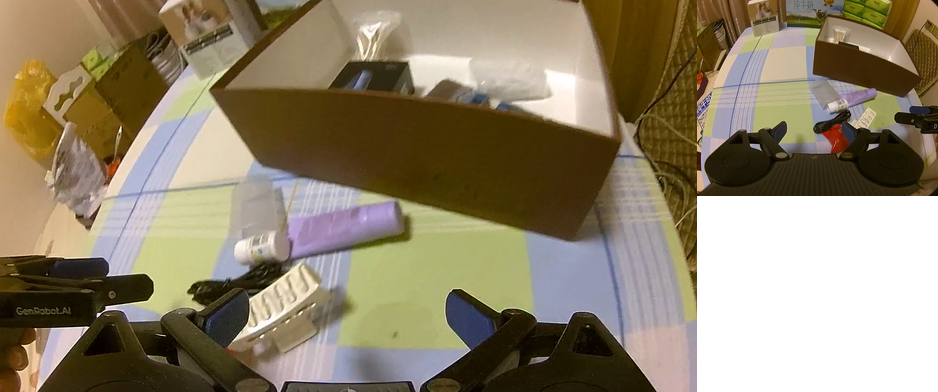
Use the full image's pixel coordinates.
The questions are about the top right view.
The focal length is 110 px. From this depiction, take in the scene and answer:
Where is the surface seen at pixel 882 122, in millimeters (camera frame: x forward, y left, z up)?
(267, -188, -73)

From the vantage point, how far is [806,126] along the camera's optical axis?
0.828ft

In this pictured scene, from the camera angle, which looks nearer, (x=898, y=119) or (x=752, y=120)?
(x=898, y=119)

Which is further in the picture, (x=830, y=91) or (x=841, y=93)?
(x=841, y=93)

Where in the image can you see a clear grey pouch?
(824,92)

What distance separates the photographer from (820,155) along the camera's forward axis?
0.061m

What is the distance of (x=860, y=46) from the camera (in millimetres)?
447

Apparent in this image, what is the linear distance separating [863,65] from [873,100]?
4.47 inches

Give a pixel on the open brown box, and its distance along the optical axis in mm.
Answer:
(862, 69), 271 mm

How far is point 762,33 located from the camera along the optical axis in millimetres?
439

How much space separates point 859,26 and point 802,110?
0.398 metres

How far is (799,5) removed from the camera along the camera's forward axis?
394mm

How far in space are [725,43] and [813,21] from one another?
51.23 inches

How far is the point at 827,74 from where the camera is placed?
1.052 feet

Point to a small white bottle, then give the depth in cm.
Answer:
[837,105], 25.9 cm

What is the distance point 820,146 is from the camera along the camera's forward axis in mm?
229

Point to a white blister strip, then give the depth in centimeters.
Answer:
(865, 117), 22.7 centimeters

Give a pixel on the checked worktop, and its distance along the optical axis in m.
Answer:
(781, 63), 0.354 m

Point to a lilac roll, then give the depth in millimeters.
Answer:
[859,96], 285 millimeters

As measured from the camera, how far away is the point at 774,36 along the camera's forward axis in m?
0.447

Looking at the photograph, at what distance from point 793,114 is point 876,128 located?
0.717 ft

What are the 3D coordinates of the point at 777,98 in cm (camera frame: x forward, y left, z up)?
(28.6, 9.8, -0.6)

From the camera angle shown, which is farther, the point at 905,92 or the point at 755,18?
the point at 755,18
